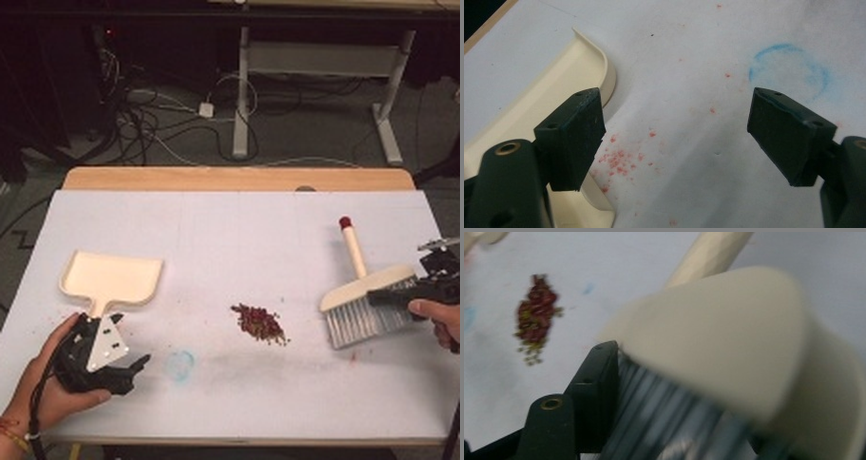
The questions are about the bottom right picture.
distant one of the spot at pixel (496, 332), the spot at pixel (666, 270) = the spot at pixel (496, 332)
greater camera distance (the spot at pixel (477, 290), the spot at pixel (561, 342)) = the spot at pixel (477, 290)
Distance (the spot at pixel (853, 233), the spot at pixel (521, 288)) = 0.300 meters
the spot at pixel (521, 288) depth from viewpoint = 0.275 meters
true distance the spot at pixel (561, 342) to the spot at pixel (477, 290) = 0.206 meters
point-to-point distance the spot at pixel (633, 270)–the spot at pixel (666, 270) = 0.032 meters
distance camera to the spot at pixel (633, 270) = 0.213 meters
